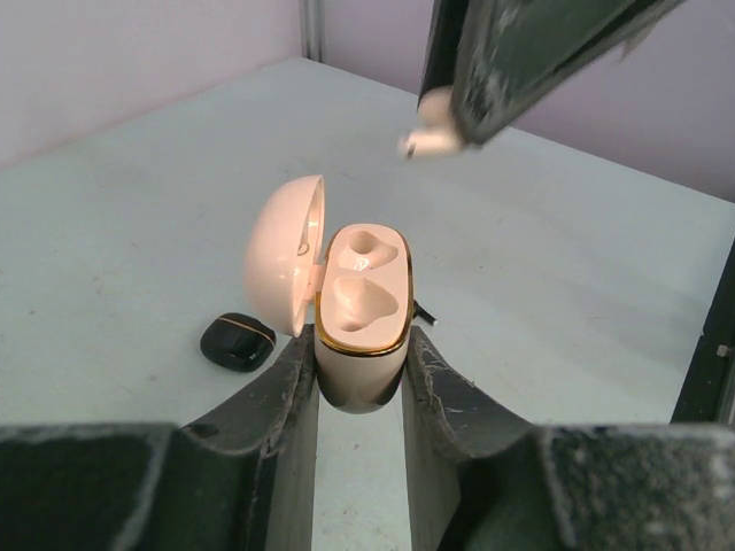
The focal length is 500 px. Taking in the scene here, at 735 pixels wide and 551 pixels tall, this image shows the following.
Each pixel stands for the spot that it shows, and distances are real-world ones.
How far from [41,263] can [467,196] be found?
0.430 m

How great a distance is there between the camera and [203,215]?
51.4cm

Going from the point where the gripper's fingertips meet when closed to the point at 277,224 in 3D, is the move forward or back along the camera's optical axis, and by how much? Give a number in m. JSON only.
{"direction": "back", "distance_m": 0.040}

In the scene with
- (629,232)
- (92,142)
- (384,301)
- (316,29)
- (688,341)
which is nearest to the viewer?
(384,301)

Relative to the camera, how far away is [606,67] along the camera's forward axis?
0.612 meters

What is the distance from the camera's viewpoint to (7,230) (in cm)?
48.8

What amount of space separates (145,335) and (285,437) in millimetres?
366

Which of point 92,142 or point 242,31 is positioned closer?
point 92,142

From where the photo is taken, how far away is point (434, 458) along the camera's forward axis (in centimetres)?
7.1

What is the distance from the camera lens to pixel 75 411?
346 millimetres

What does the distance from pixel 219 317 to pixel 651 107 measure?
22.44 inches

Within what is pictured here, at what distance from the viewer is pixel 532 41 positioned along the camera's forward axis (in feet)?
0.391

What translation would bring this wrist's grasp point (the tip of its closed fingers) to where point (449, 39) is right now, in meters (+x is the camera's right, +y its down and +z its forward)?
(0.023, -0.082, -0.017)

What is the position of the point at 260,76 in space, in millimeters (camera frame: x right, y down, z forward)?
(-170, -315, 781)

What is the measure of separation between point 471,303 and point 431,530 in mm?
366

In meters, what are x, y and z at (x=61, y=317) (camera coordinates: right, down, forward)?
(-0.253, 0.035, 0.409)

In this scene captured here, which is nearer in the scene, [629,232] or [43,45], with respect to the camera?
[629,232]

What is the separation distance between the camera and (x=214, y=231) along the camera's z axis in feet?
1.624

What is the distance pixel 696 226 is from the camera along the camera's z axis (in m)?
0.523

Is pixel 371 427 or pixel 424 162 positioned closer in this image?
pixel 371 427

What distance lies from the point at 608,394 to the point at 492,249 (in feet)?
0.576

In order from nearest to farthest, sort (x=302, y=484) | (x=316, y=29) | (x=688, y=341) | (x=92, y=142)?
(x=302, y=484)
(x=688, y=341)
(x=92, y=142)
(x=316, y=29)

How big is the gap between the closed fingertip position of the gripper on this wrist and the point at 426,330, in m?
0.265

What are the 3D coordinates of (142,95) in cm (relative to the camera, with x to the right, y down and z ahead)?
(-30.4, -24.3, 66.9)

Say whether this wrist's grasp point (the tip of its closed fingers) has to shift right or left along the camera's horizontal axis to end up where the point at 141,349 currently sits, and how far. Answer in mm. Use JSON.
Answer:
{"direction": "left", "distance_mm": 176}

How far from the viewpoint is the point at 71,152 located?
1.964 feet

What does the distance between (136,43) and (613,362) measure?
0.659 m
